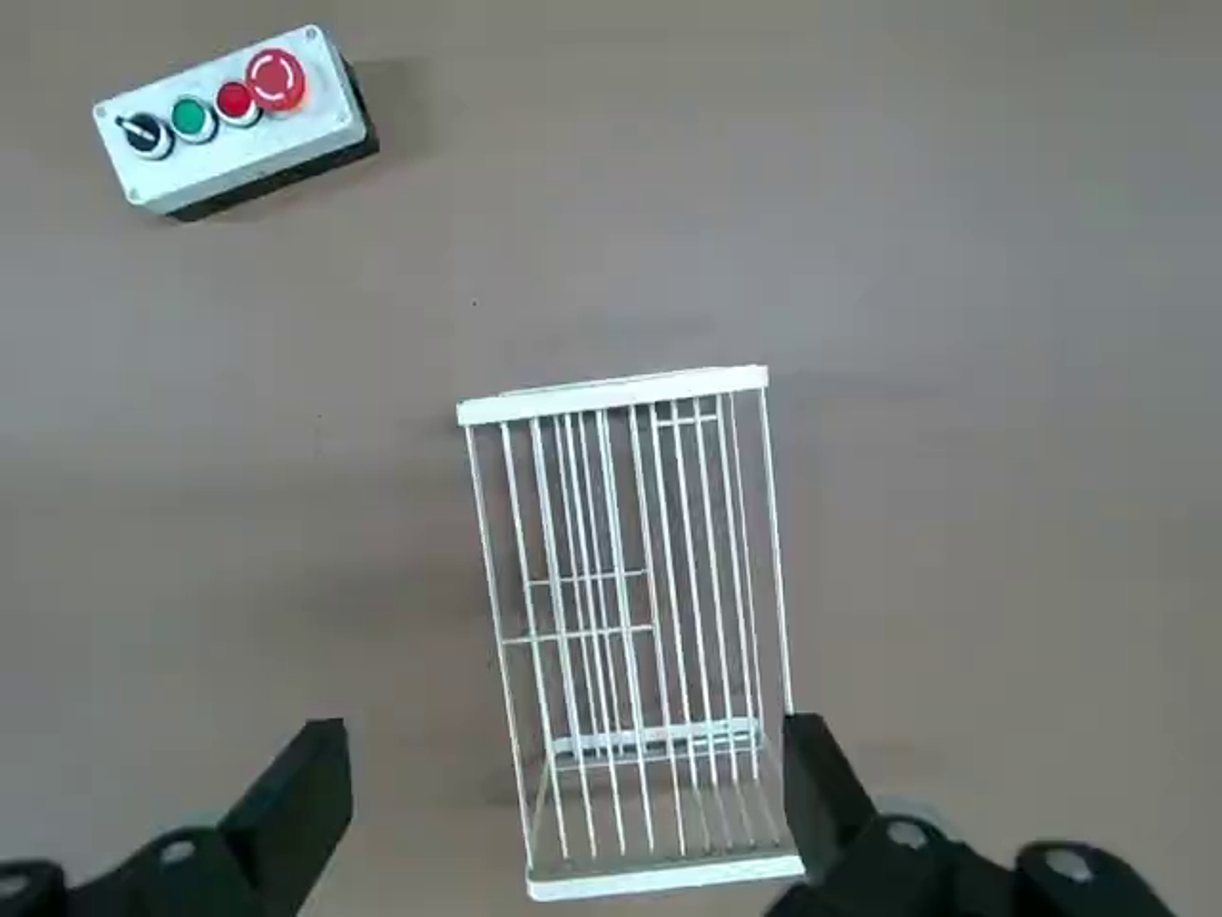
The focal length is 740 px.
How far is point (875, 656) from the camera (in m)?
0.61
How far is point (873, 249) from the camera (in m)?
0.58
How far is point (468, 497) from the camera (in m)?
0.60
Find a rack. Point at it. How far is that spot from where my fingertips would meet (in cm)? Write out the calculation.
Where the fingertips would meet: at (572, 721), depth ≈ 15.6 cm
Rack: at (629, 633), depth ≈ 60.0 cm
Forward = object depth − fingertip depth = 60.0 − 15.6 = 44.4 cm
Right of the fingertips ≈ 2.1 cm
Down from the fingertips ≈ 8.5 cm
Straight-line distance = √(forward² + right² + down²) = √(44.4² + 2.1² + 8.5²) = 45.3 cm
